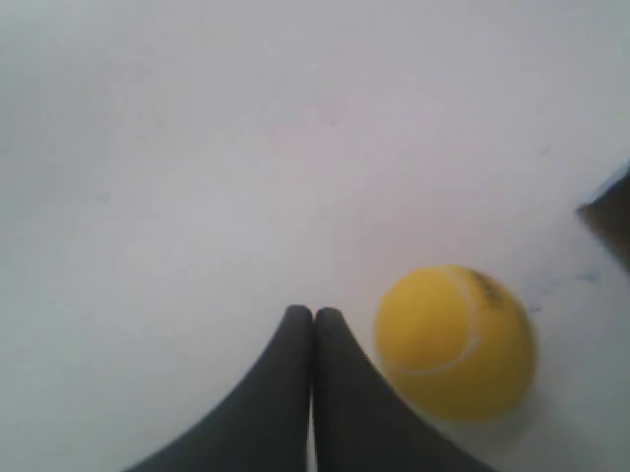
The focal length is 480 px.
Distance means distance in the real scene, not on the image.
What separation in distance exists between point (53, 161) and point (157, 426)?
13.6 cm

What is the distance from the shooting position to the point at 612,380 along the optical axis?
21.4 cm

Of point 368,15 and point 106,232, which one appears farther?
point 368,15

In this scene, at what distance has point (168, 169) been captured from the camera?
24.3cm

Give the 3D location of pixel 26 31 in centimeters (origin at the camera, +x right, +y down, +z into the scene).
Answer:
(-15.9, -10.2, 27.1)

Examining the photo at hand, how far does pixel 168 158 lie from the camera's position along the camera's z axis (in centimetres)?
24.6

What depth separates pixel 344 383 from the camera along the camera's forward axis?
0.082 metres

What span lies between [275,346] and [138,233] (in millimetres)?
155

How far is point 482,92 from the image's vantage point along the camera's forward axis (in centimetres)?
27.5

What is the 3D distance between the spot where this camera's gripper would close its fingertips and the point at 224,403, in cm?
4.7

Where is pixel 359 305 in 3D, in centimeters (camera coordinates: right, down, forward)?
(2.1, 4.1, 22.1)

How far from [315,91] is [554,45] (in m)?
0.149

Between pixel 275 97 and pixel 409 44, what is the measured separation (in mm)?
88

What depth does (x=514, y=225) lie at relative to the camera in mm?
243

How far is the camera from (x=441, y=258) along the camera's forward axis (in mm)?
233

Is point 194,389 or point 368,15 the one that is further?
point 368,15

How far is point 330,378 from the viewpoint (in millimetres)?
85

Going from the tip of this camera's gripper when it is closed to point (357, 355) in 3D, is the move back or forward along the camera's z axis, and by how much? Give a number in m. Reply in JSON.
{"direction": "back", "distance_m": 0.027}

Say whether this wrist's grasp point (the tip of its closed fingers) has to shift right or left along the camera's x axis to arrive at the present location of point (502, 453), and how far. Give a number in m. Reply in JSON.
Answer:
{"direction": "right", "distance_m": 0.078}

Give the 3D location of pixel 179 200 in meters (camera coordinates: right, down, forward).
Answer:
(-0.065, -0.007, 0.237)

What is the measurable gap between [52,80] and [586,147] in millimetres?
287

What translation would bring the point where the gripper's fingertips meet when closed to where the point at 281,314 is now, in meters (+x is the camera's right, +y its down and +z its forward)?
(-0.014, 0.013, 0.098)

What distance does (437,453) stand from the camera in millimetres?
63

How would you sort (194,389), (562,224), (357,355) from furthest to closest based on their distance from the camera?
(562,224), (194,389), (357,355)

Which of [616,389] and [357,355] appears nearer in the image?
[357,355]

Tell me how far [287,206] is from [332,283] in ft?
0.146

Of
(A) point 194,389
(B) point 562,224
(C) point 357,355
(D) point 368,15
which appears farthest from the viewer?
(D) point 368,15
